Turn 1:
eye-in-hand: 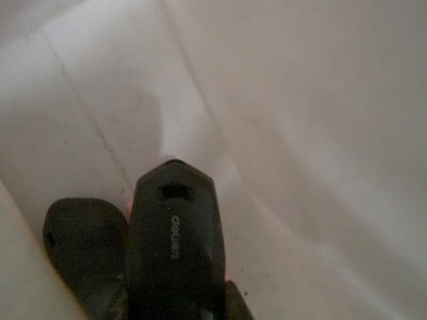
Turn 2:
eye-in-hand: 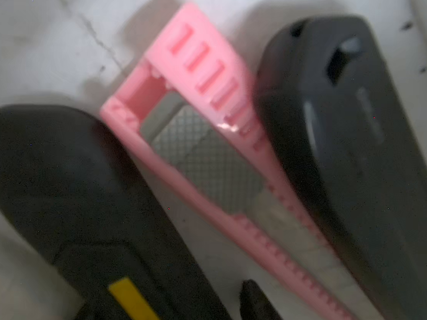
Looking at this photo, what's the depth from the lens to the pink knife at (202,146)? 6.9 cm from the camera.
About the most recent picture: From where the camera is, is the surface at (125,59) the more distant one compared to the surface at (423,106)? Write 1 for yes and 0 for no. 0
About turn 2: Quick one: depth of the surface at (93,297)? I'd estimate 6.7 cm.
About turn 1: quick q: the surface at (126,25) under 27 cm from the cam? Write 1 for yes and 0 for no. 1
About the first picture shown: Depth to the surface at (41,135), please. About 11.5 cm.
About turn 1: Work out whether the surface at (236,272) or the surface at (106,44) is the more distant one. I'd go with the surface at (236,272).
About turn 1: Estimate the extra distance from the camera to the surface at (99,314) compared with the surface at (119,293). My estimate is 3.7 cm.
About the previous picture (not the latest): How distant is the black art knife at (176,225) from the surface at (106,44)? Estimated: 9.6 cm.
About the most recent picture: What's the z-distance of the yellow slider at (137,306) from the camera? Close to 7.0 cm.
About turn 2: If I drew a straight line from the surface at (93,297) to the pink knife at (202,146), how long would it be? My estimate is 4.9 cm.
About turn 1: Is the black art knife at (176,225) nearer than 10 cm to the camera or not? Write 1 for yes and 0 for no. 1
